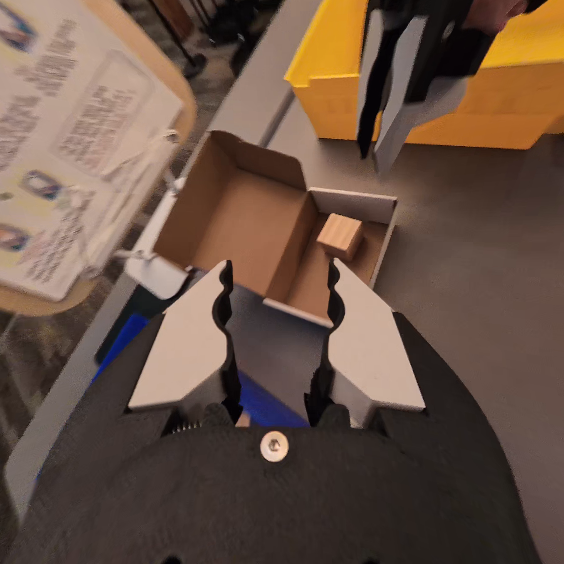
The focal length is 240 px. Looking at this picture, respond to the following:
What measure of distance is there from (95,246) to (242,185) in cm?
19.0

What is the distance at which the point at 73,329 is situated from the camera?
169.2cm

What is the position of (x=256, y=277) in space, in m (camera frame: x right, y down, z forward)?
(-0.031, -0.005, 0.280)

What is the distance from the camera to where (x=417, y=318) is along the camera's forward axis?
0.26 metres

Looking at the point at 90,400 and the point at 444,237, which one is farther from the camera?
the point at 444,237

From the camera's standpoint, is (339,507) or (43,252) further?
(43,252)

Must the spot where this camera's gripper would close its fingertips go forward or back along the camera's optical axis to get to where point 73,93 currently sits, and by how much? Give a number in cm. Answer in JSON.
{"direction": "forward", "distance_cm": 8.7}

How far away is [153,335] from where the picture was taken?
83mm

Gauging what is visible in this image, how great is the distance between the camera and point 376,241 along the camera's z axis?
11.78 inches

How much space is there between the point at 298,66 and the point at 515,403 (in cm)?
43.9

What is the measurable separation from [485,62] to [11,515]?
9.192 ft

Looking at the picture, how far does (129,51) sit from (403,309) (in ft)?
1.36

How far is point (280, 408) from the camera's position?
0.26 m

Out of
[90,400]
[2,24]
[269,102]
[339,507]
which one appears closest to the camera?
[339,507]

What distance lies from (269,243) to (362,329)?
0.714ft

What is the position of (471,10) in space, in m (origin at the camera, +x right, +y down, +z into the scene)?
(0.108, -0.155, 0.135)

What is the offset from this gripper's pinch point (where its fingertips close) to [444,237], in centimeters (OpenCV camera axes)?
(18.8, -3.6, 11.9)

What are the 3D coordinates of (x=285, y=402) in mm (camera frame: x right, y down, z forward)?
(4, 147, 287)

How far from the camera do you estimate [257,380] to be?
1.012 ft

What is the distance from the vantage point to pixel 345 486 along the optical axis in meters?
0.04

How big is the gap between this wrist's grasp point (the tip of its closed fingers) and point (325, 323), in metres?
0.12

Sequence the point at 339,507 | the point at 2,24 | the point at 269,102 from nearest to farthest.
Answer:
the point at 339,507 → the point at 2,24 → the point at 269,102

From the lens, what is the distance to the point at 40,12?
215mm

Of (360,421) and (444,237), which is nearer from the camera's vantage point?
(360,421)

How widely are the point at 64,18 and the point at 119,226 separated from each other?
19.2cm

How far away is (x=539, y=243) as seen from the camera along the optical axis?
237 mm

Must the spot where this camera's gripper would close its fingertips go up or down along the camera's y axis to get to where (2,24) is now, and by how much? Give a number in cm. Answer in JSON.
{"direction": "up", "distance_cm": 20.8}
